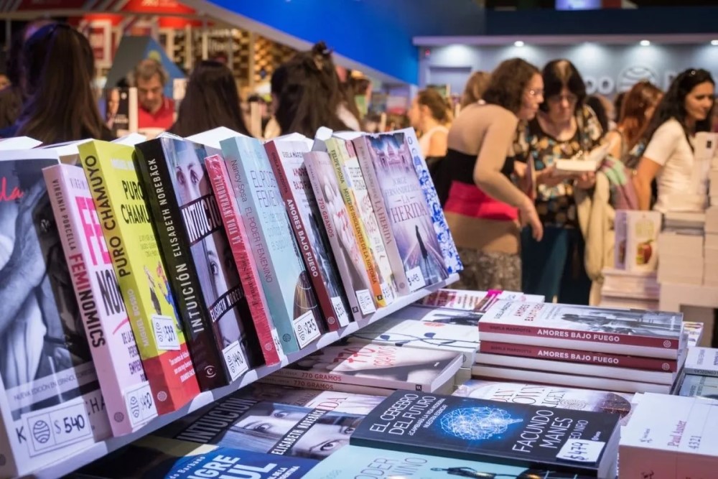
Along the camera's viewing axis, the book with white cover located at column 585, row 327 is 142cm out.
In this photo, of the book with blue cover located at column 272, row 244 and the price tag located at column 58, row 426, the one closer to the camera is the price tag.
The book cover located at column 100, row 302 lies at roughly 104cm from the camera.
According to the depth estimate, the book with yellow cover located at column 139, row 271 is 108cm from the camera.
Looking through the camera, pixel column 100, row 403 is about 104cm away.
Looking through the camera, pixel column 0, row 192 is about 102cm away.
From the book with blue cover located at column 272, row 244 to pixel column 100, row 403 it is 28cm.
